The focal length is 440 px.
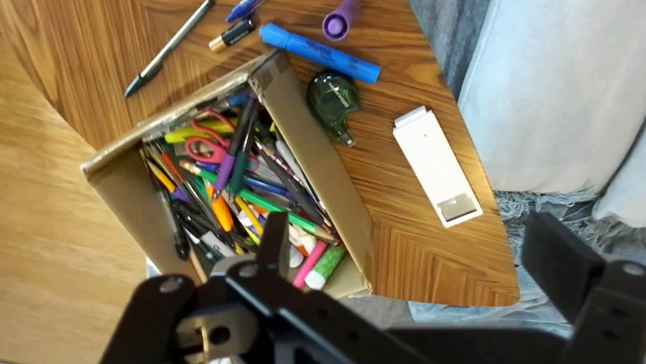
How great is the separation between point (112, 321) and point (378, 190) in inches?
72.59

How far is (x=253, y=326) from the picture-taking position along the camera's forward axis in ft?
0.370

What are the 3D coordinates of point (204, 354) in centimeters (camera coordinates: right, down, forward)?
(-3.1, 4.5, 11.4)

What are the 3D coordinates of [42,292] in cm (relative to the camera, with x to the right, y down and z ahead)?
(-121.7, 48.1, 190.2)

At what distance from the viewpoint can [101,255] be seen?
175.4cm

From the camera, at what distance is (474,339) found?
93 mm

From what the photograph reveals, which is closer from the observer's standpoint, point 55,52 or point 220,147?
point 220,147

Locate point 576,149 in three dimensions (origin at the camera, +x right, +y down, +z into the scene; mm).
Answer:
(431, -56, 739)

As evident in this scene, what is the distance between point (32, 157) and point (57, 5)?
137.0 cm

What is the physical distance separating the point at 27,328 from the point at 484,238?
226.3cm

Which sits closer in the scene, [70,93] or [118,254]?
[70,93]

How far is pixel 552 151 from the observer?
2.436 feet

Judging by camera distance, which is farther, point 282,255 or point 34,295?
point 34,295

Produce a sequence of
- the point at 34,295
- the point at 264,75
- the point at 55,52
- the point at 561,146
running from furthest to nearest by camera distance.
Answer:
the point at 34,295 → the point at 561,146 → the point at 55,52 → the point at 264,75

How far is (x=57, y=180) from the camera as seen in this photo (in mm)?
1609

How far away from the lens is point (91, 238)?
1.718m

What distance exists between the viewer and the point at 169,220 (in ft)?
1.574

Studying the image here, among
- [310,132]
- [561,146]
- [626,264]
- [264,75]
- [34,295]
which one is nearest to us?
[626,264]

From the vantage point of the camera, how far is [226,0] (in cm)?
41.8

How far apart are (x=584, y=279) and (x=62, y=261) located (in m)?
2.050

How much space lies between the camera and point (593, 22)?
2.092 ft

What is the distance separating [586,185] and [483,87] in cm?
27.4

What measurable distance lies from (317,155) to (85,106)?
282mm
